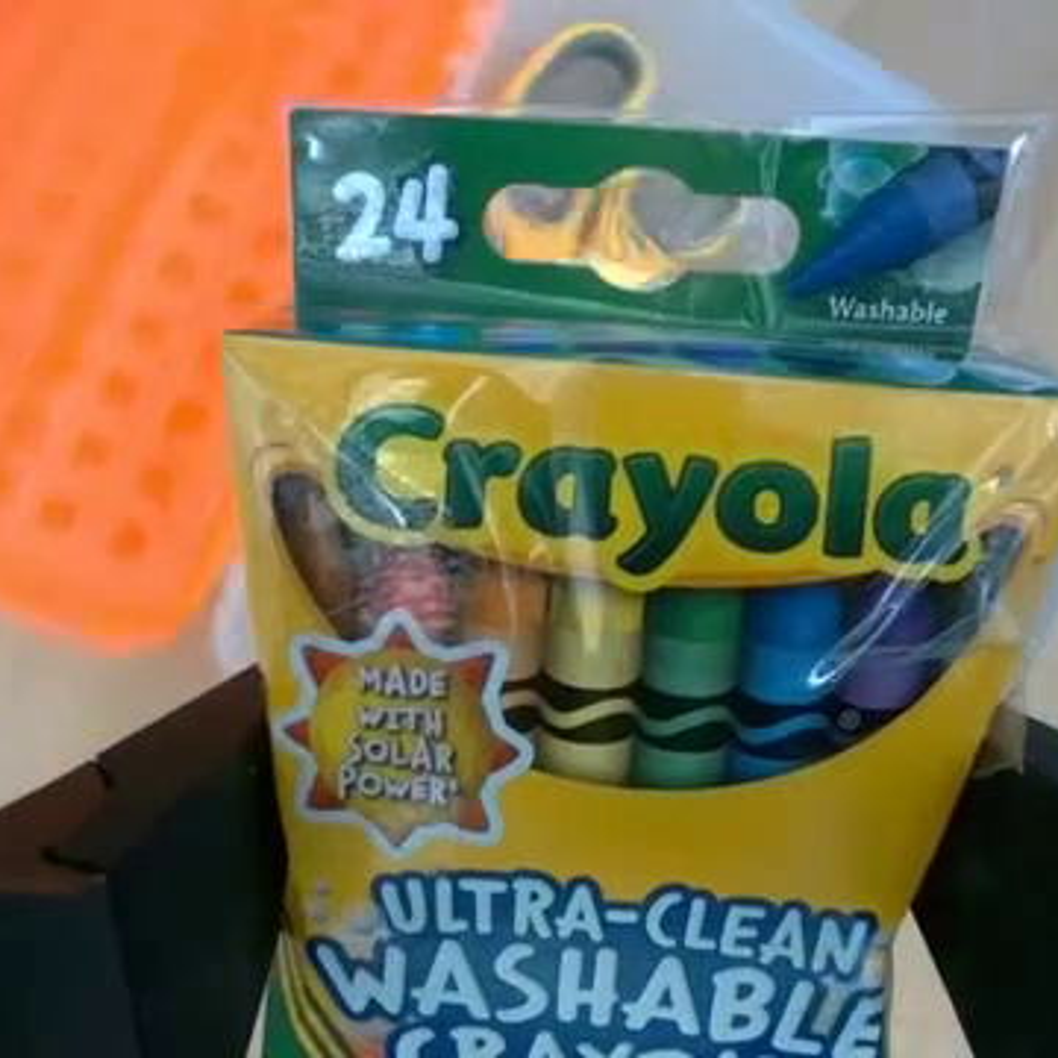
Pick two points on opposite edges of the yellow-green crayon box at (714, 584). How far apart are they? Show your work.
True size ≈ 6.3 cm
Edge pixels: (248, 584), (1053, 584)
Size in the image = 1053 − 248 = 805 px
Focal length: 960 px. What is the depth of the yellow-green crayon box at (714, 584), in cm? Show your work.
Distance from the camera = focal length × true size ÷ size in the image = 960 × 6.3 ÷ 805 = 7.5 cm
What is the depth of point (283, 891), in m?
0.084
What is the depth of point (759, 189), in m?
0.078
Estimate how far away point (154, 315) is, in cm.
23.2
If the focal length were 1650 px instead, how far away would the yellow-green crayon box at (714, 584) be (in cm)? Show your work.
Distance from the camera = focal length × true size ÷ size in the image = 1650 × 6.3 ÷ 805 = 12.9 cm
